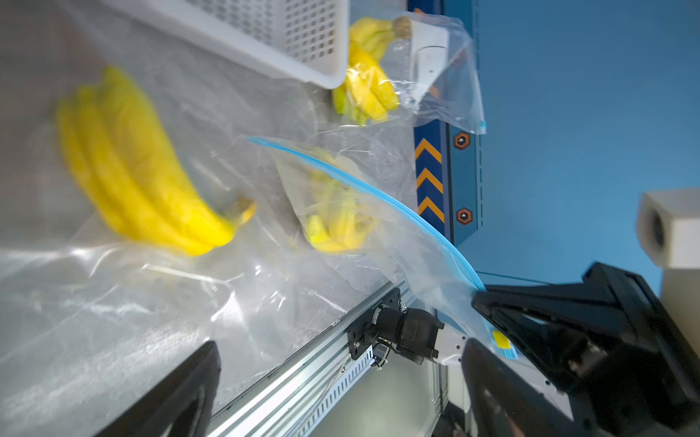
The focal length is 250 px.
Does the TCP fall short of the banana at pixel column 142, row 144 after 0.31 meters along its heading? no
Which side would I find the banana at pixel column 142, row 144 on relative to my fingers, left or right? left
